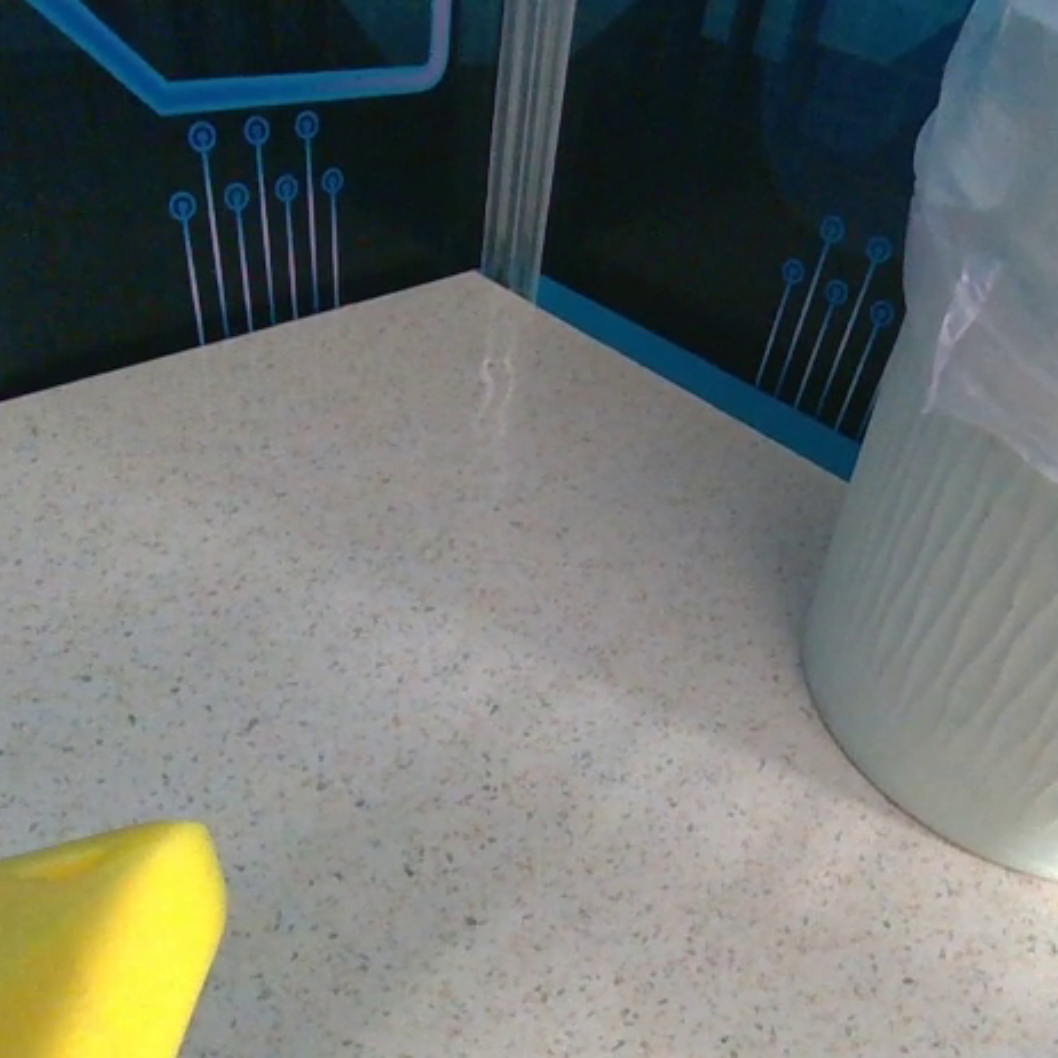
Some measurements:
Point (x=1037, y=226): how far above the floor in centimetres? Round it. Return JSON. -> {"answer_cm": 25}
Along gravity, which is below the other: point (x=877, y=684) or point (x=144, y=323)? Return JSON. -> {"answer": "point (x=144, y=323)"}
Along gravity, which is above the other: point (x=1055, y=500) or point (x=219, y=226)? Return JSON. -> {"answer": "point (x=1055, y=500)"}
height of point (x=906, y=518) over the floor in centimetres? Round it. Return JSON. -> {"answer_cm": 13}
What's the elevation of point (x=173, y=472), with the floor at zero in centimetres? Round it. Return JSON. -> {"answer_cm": 0}
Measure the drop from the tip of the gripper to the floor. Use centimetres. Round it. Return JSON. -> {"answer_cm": 24}
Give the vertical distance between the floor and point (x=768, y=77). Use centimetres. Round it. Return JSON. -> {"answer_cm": 20}
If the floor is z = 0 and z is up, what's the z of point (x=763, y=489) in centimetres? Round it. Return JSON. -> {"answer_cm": 0}
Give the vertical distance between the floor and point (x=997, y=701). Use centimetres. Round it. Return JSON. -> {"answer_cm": 9}
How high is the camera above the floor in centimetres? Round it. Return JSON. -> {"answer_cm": 32}
